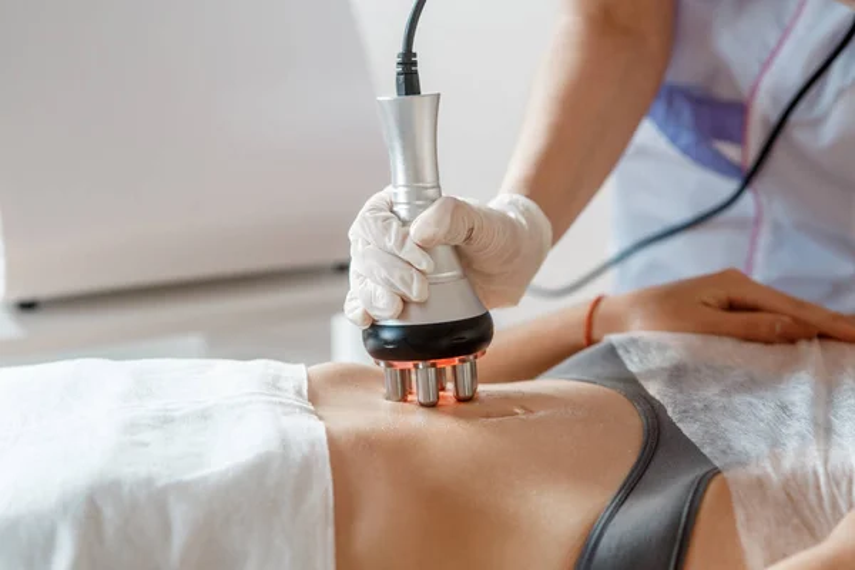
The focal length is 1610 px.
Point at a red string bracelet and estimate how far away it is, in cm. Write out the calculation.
Pixel: (592, 321)
Edges: (584, 346), (597, 297)
Apparent size = √((597 - 584)² + (346 - 297)²) = 51 px
Physical size ≈ 4.0 cm
Distance = focal length × physical size / apparent size = 1610 × 4.0 / 51 = 126.3 cm
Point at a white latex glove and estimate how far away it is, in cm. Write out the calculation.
Pixel: (448, 221)
Edges: (351, 268), (550, 232)
Apparent size = √((550 - 351)² + (268 - 232)²) = 202 px
Physical size ≈ 13.3 cm
Distance = focal length × physical size / apparent size = 1610 × 13.3 / 202 = 106.0 cm
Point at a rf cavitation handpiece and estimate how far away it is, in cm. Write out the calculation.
Pixel: (451, 299)
Edges: (411, 97), (436, 402)
Apparent size = √((436 - 411)² + (402 - 97)²) = 306 px
Physical size ≈ 19.4 cm
Distance = focal length × physical size / apparent size = 1610 × 19.4 / 306 = 102.1 cm
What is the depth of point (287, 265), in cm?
147.6
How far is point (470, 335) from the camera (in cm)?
101.2
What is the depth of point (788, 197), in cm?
142.6
